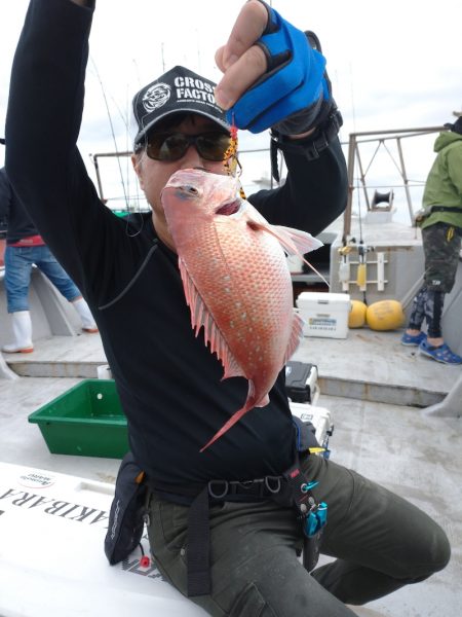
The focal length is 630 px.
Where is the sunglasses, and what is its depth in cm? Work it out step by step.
Pixel: (184, 142)
Opposite edges: (146, 146), (229, 144)
Size in pixels = √((229 − 146)² + (146 − 144)²) = 83 px
Real size ≈ 16.6 cm
Depth = focal length × real size ÷ size in pixels = 630 × 16.6 ÷ 83 = 126.0 cm
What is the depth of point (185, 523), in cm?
125.6
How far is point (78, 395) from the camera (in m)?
2.682
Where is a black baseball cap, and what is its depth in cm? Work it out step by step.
Pixel: (175, 100)
Opposite edges: (133, 109), (213, 92)
Size in pixels = √((213 − 133)² + (109 − 92)²) = 82 px
Real size ≈ 16.3 cm
Depth = focal length × real size ÷ size in pixels = 630 × 16.3 ÷ 82 = 125.2 cm
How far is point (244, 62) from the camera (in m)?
1.083
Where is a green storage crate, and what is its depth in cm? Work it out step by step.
Pixel: (84, 422)
Opposite edges: (29, 420), (125, 422)
Size in pixels = √((125 − 29)² + (422 − 420)²) = 96 px
Real size ≈ 37.4 cm
Depth = focal length × real size ÷ size in pixels = 630 × 37.4 ÷ 96 = 245.4 cm
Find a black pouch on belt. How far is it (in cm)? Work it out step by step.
Pixel: (126, 511)
Opposite edges: (117, 563), (132, 455)
Size in pixels = √((132 − 117)² + (563 − 455)²) = 109 px
Real size ≈ 23.3 cm
Depth = focal length × real size ÷ size in pixels = 630 × 23.3 ÷ 109 = 134.7 cm
